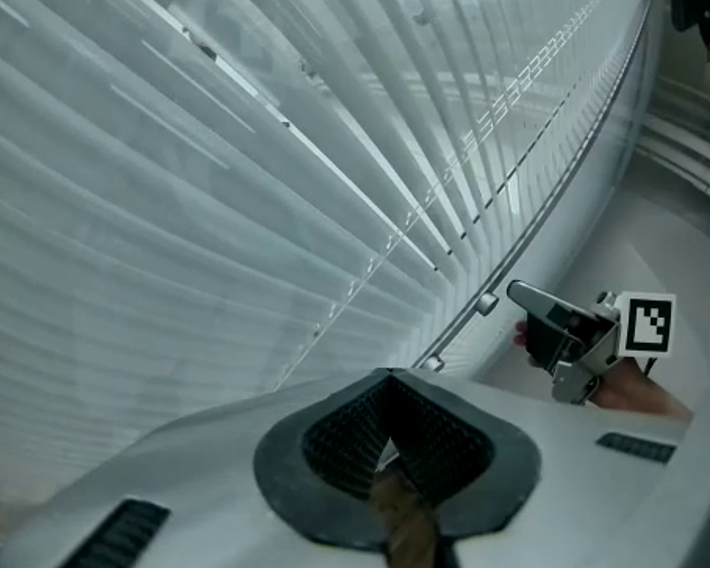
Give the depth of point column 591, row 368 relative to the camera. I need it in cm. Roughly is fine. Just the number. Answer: 17
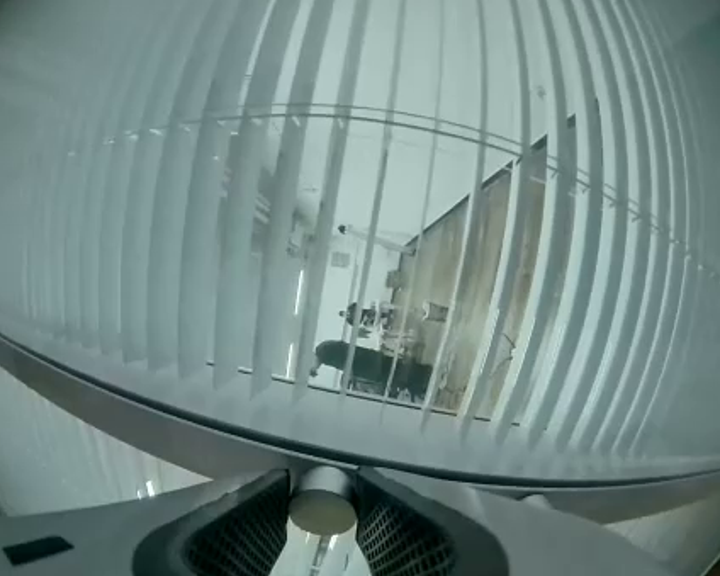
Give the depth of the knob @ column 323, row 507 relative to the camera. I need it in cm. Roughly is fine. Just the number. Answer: 8
